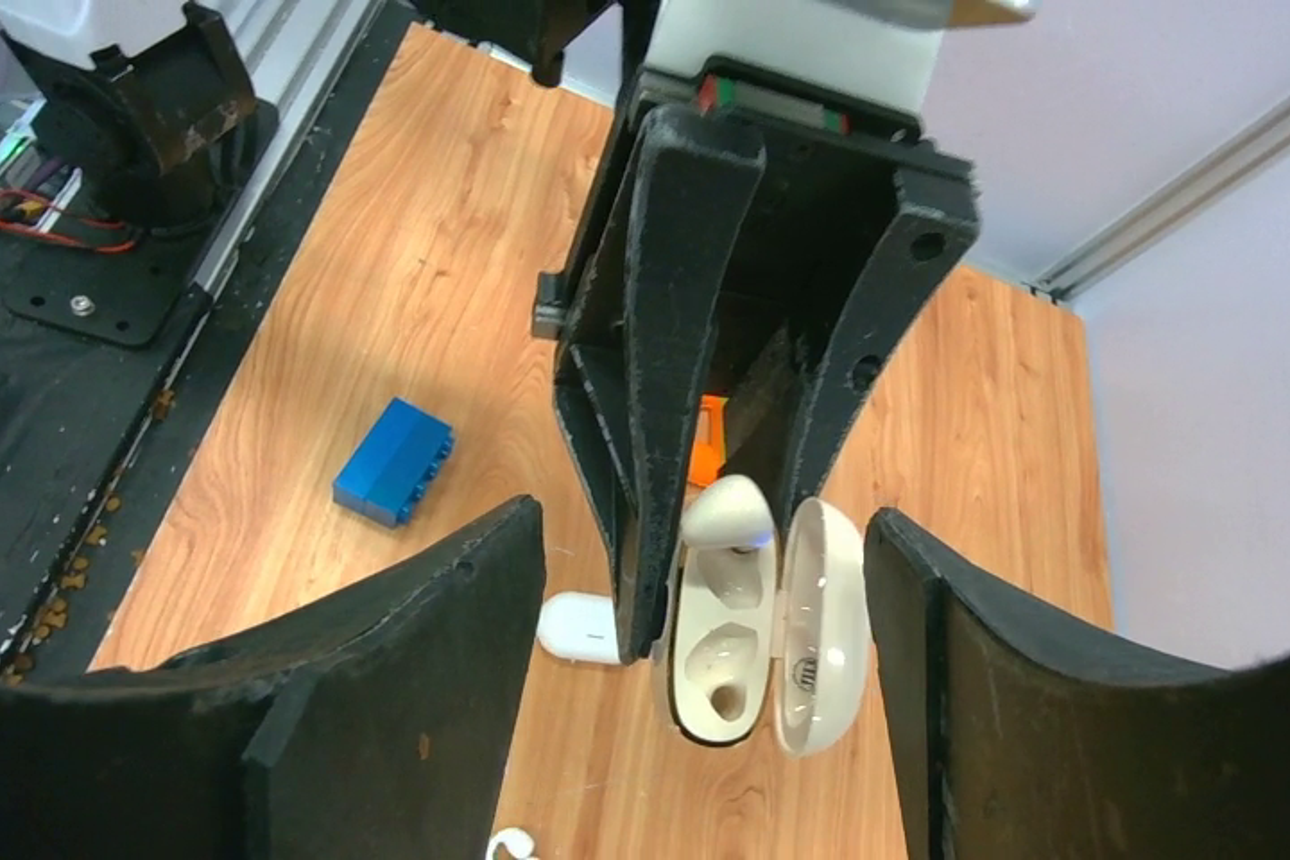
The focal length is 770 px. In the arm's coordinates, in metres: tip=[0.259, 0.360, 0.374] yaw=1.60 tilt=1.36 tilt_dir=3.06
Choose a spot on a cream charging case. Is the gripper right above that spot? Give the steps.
Cream charging case: pixel (765, 608)
Spot straight below the gripper: (652, 555)
Gap right in the image ~ 0.024 m
Gap up in the image ~ -0.012 m
Image right, in the arm's axes = (cos(yaw), sin(yaw)) = (cos(1.60), sin(1.60)) = (-0.029, 1.000)
Image up, in the arm's axes = (-sin(yaw), cos(yaw)) = (-1.000, -0.029)
Move = gap right * image right + gap up * image up = 0.024 * (-0.029, 1.000) + (-0.012) * (-1.000, -0.029) = (0.011, 0.024) m
Target = tip + move = (0.259, 0.360) + (0.011, 0.024) = (0.270, 0.384) m
Distance to move = sqrt(0.011**2 + 0.024**2) = 0.026 m
Lined up (within 0.02 m)? 0.026 >= 0.02, so no
